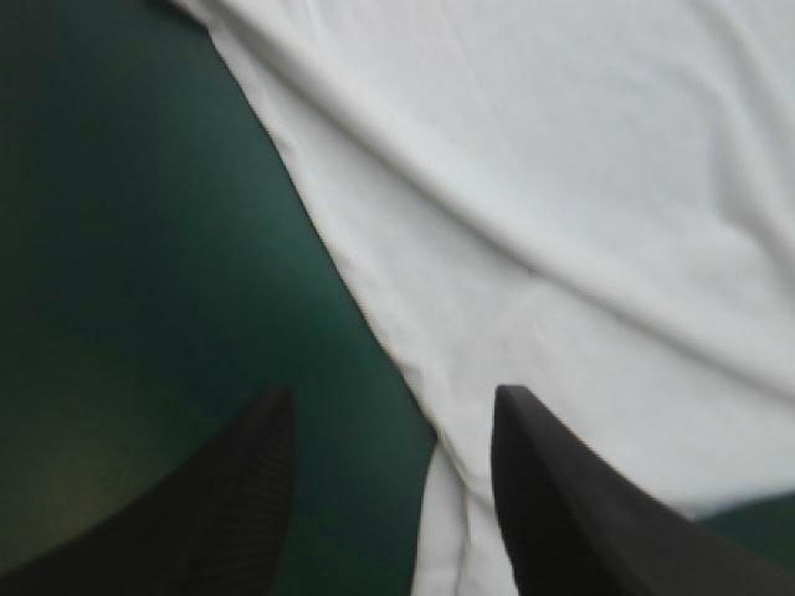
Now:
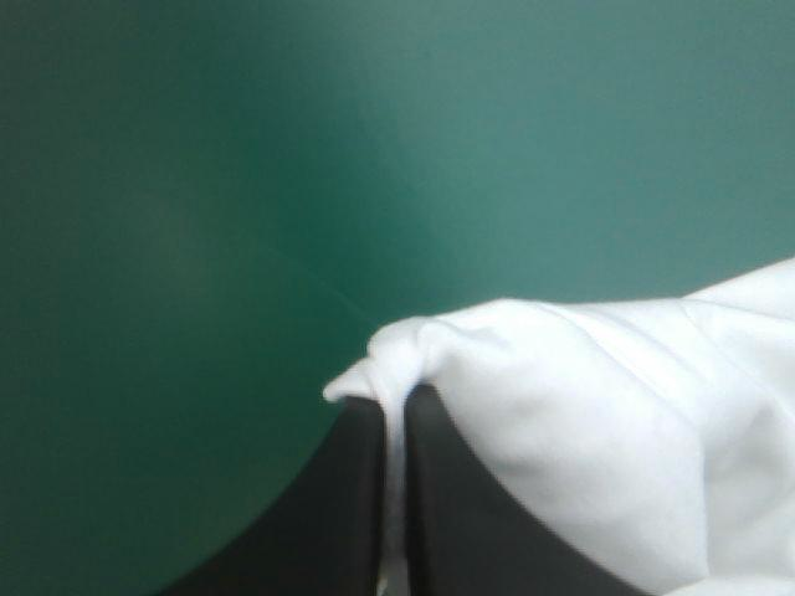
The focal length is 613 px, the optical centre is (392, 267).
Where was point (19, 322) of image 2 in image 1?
out of view
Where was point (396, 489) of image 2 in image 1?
on the gripper
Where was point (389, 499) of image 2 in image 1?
on the gripper
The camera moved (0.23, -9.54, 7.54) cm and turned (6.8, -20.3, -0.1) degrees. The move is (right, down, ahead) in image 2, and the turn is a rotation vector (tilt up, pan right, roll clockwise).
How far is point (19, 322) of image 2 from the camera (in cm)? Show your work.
Same point in image 1: out of view, so can't triangulate
Depth by eye ≈ 28.7 cm
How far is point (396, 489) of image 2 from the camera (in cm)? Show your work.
Same point in image 1: it moves with the camera, so can't triangulate
Depth by eye ≈ 10.5 cm
